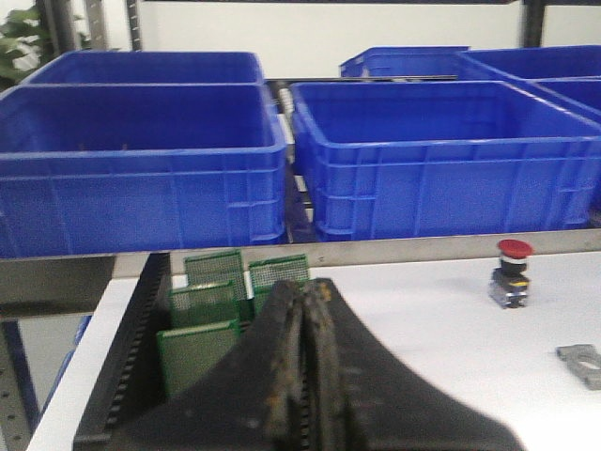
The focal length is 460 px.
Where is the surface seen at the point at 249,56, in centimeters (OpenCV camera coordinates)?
(-12.2, -34.7, 108.5)

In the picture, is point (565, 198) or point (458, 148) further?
point (565, 198)

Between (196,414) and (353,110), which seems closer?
(196,414)

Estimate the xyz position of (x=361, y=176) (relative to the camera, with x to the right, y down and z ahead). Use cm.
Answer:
(7.9, -3.8, 60.6)

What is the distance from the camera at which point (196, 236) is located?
0.616 metres

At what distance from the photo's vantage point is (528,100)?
82.1 centimetres

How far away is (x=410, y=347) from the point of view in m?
0.486

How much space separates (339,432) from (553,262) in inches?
27.47

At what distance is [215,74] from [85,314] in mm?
650

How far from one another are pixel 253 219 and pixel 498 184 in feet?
1.128

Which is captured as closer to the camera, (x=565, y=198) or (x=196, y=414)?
(x=196, y=414)

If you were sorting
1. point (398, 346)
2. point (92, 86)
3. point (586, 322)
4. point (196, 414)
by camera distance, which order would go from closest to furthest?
1. point (196, 414)
2. point (398, 346)
3. point (586, 322)
4. point (92, 86)

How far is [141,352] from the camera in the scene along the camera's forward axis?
0.341m

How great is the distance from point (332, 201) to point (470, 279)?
212 mm

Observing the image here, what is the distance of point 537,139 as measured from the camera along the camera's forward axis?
0.618 metres

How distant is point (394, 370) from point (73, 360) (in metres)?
0.473

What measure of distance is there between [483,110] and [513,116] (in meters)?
0.065

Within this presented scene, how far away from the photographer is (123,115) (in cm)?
82.3

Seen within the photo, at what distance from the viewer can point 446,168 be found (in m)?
0.621

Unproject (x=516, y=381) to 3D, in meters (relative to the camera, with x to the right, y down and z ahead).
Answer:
(0.203, 0.166, 0.439)

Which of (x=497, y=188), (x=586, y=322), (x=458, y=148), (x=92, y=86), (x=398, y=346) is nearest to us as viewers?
(x=398, y=346)

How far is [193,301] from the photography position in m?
0.419

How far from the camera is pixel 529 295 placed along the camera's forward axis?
58.3cm
